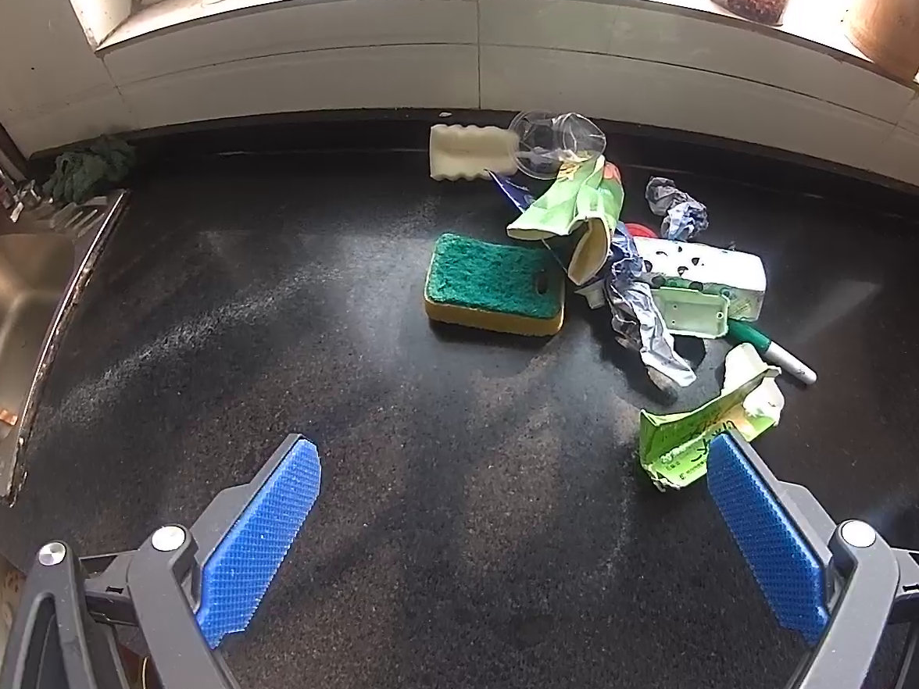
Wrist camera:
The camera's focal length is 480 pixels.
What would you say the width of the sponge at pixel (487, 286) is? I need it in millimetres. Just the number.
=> 67
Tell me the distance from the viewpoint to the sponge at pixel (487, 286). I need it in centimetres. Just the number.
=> 35
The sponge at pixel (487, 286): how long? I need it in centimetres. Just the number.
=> 10
